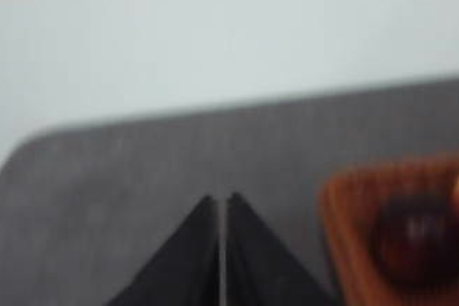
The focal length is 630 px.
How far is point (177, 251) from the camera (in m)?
0.098
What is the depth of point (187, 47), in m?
0.752
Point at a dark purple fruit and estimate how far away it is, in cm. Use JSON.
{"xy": [417, 248], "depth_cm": 40.6}
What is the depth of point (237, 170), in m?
0.643
